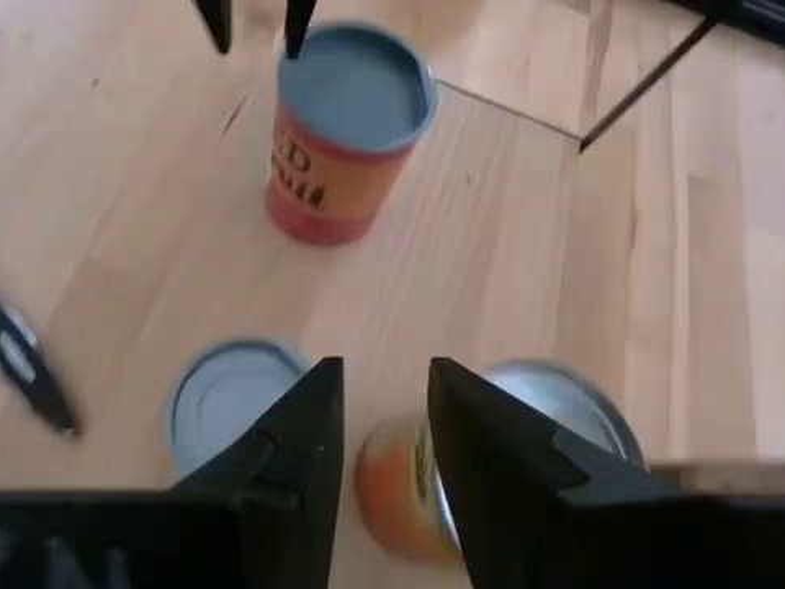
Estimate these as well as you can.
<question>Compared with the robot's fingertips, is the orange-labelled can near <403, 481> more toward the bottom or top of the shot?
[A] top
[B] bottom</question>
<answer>[B] bottom</answer>
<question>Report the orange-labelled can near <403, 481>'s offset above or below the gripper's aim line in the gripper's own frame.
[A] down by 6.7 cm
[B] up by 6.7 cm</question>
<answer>[A] down by 6.7 cm</answer>
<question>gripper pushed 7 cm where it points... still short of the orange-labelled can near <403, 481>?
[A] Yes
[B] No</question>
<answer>[B] No</answer>
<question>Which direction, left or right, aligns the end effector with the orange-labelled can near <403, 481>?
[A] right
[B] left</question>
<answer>[A] right</answer>
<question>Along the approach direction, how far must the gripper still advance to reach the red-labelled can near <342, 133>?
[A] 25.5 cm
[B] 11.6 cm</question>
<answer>[B] 11.6 cm</answer>
